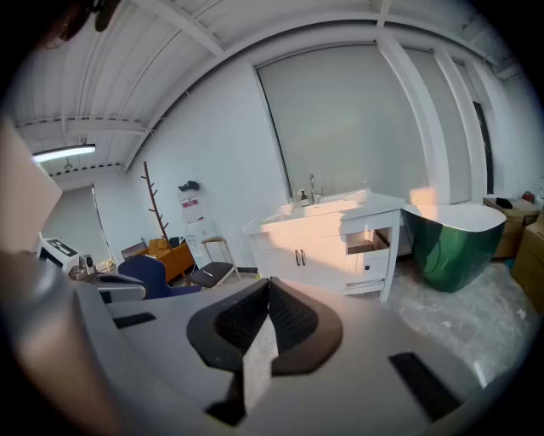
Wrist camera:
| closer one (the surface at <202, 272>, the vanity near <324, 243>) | vanity near <324, 243> |
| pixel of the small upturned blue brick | Not in frame. |
